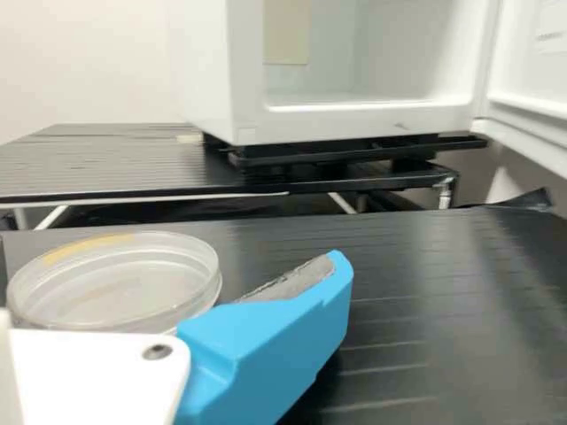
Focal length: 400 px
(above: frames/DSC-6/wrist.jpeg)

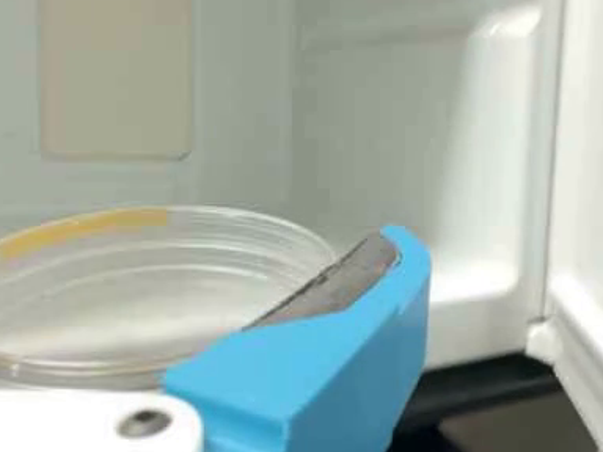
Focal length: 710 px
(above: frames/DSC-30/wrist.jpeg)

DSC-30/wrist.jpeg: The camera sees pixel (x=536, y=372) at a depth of 14 inches.
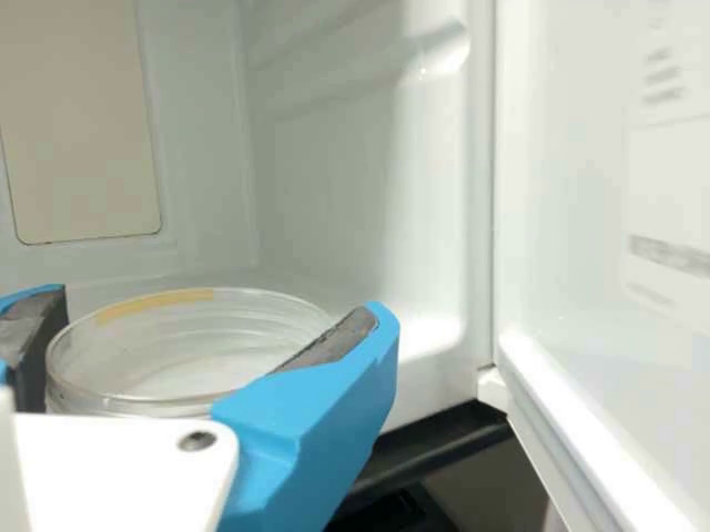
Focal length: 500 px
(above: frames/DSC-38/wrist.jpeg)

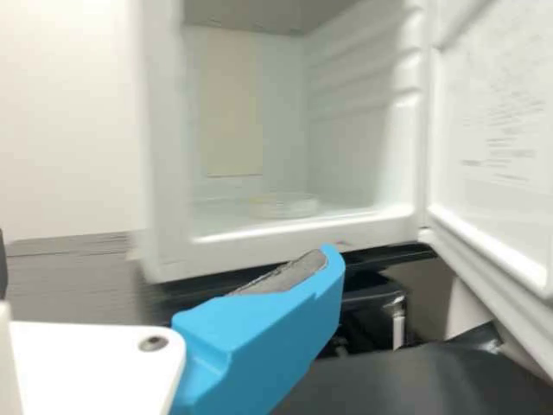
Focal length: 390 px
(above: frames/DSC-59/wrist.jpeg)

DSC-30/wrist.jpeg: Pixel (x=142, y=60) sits 20 inches from the camera.
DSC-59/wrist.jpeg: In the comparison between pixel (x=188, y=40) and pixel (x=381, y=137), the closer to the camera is pixel (x=381, y=137).
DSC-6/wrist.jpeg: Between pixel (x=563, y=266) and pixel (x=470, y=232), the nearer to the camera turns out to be pixel (x=563, y=266).
